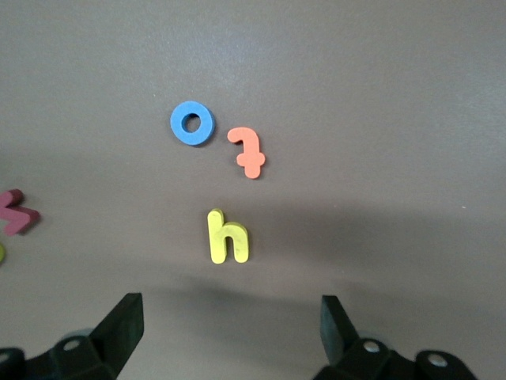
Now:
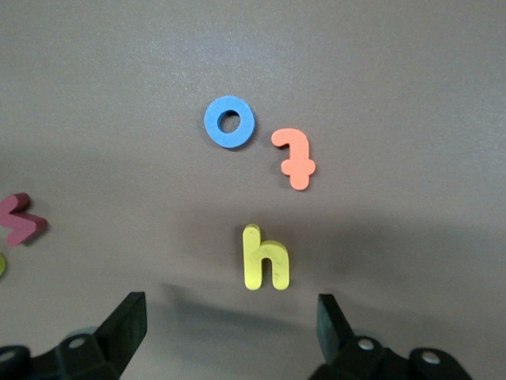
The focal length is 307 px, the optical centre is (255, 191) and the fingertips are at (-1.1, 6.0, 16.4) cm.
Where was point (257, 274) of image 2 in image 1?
[221, 250]
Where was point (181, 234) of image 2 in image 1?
[156, 220]
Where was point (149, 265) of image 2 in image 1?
[131, 247]
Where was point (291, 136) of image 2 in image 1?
[243, 134]
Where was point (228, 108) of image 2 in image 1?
[190, 111]
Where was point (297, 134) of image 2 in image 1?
[249, 132]
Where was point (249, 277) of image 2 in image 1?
[214, 253]
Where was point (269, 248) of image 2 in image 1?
[230, 228]
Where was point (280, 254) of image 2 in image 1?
[239, 233]
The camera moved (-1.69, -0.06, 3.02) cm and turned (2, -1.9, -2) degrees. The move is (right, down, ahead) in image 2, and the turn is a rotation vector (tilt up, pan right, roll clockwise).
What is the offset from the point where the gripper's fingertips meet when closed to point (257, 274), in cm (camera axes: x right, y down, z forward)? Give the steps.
Same point in image 1: (221, 250)
Lens distortion: small
With the camera's turn undone = (221, 250) rotated by (-2, 1.9, 2) degrees = (229, 260)
Parallax in x = 229 - 257 = -28 px
Pixels from centre = 229 - 255 = -26 px
Depth = (focal length * move right - pixels from centre * move ahead) / parallax = (307 * (-1.69) - (-26) * 3.02) / (-28) = (-518.83 - (-78.52)) / (-28) = -440.31 / (-28) = 15.7 cm
Right of the camera = (x - centre x) * depth / focal length = (257 - 255) * 15.7 / 307 = 0.1 cm
Down from the camera = (y - centre y) * depth / focal length = (274 - 191) * 15.7 / 307 = 4.2 cm
From the fingertips = (right, down, depth) - fingertips = (0.1, 4.2, 15.7) - (-1.1, 6.0, 16.4) = (1.2, -1.8, -0.7) cm
If I closed now, would that point be between the fingertips? maybe
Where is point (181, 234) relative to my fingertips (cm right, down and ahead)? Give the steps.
Same point in image 1: (156, 220)
Lens distortion: small
With the camera's turn undone = (156, 220) rotated by (-2, 1.9, 2) degrees = (166, 227)
Parallax in x = 166 - 181 = -15 px
Pixels from centre = 166 - 255 = -89 px
Depth = (focal length * move right - pixels from centre * move ahead) / parallax = (307 * (-1.69) - (-89) * 3.02) / (-15) = (-518.83 - (-268.78)) / (-15) = -250.05 / (-15) = 16.7 cm
Right of the camera = (x - centre x) * depth / focal length = (181 - 255) * 16.7 / 307 = -4.0 cm
Down from the camera = (y - centre y) * depth / focal length = (234 - 191) * 16.7 / 307 = 2.3 cm
From the fingertips = (right, down, depth) - fingertips = (-4.0, 2.3, 16.7) - (-1.1, 6.0, 16.4) = (-2.9, -3.7, 0.3) cm
If I closed now, would that point be between the fingertips? no
